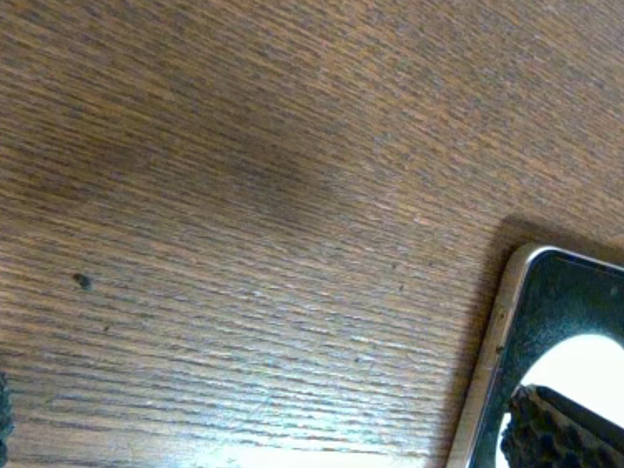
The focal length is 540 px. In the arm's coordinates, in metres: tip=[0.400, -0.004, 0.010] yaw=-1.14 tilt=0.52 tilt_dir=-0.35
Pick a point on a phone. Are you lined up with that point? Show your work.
Phone: pixel (584, 328)
Where the gripper would land: (224, 366)
Error right in the picture: about 0.101 m
Error up in the picture: about -0.001 m
Picture right, in the arm's axes = (cos(yaw), sin(yaw)) = (cos(-1.14), sin(-1.14)) = (0.418, -0.909)
Picture up, in the arm's axes = (-sin(yaw), cos(yaw)) = (0.909, 0.418)
Move = error right * picture right + error up * picture up = 0.101 * (0.418, -0.909) + (-0.001) * (0.909, 0.418) = (0.041, -0.092) m
Target = tip + move = (0.400, -0.004) + (0.041, -0.092) = (0.441, -0.096) m
Distance to move = sqrt(0.041^2 + (-0.092)^2) = 0.101 m
Lined up (within 0.02 m)? 0.101 >= 0.02, so no
